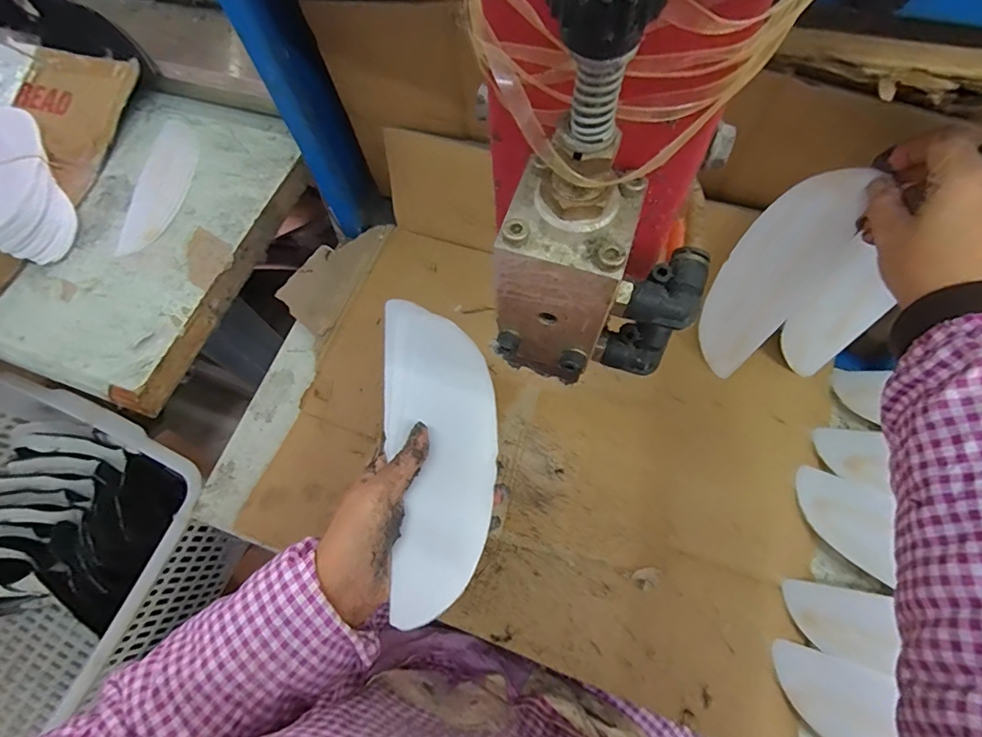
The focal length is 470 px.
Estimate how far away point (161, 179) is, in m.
0.59
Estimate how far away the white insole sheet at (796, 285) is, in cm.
42.2
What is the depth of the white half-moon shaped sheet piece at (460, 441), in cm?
34.9
